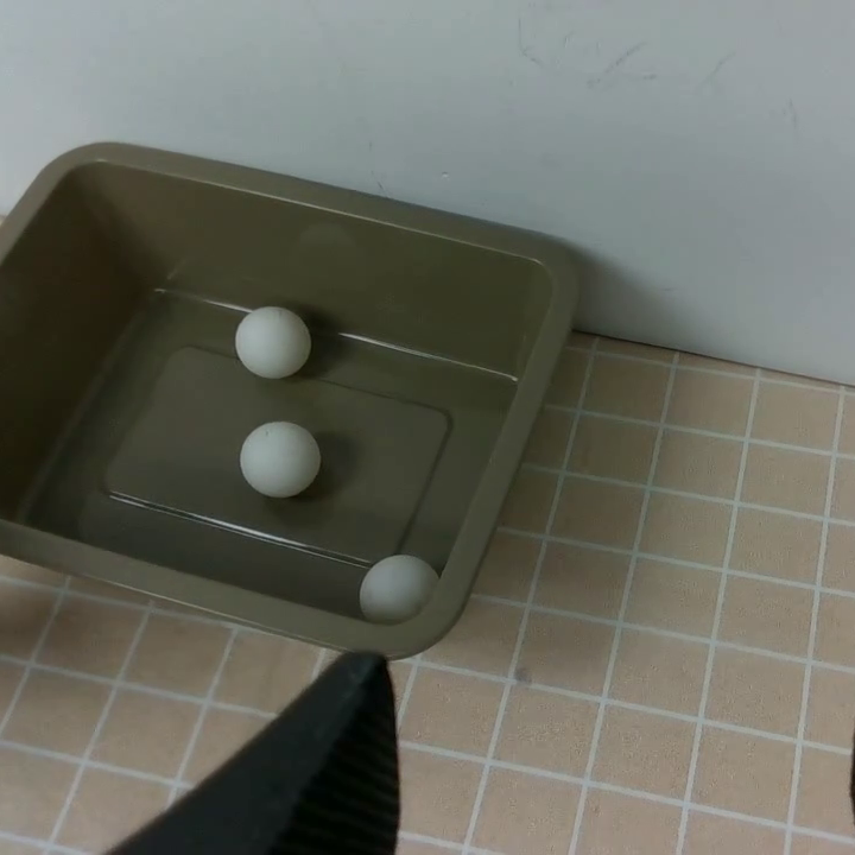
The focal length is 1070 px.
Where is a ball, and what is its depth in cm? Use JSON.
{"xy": [277, 458], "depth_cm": 55.5}
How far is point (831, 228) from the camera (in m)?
0.505
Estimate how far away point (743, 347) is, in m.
0.606
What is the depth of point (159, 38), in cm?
51.7
